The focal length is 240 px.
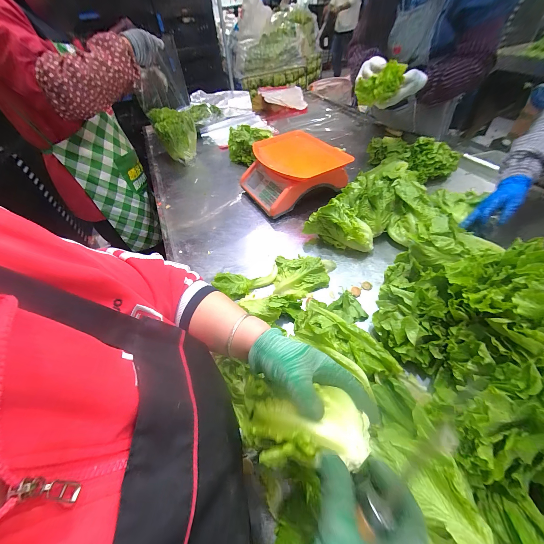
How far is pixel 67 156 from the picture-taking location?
0.788m

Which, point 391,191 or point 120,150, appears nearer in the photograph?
point 391,191

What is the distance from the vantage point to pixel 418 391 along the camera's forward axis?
0.390m

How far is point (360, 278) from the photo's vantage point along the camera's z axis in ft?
1.853

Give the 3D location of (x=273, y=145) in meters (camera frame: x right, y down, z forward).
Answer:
(0.006, -0.445, 0.832)

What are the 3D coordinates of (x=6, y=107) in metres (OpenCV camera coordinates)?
(-0.781, -0.485, 0.695)

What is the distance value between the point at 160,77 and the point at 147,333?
3.567 ft

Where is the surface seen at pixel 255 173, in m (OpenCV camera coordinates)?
(-0.059, -0.344, 0.826)

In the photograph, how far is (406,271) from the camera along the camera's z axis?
1.568 ft

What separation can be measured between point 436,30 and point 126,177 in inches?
45.64

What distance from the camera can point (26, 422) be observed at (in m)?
0.129

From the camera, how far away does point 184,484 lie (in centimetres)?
16.9

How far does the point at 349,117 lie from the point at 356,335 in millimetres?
1282

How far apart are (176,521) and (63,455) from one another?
0.084 meters

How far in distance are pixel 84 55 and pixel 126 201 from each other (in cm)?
47.0

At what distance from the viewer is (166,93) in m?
0.922

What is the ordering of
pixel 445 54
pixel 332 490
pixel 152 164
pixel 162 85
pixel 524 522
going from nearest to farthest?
pixel 332 490 → pixel 524 522 → pixel 445 54 → pixel 162 85 → pixel 152 164

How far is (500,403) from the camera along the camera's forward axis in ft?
0.868

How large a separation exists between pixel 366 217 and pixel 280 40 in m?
1.944

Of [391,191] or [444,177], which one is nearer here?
[391,191]

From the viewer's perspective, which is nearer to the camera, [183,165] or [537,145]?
[537,145]

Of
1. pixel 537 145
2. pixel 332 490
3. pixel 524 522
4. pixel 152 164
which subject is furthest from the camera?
pixel 152 164

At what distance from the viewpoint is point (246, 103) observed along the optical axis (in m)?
1.321
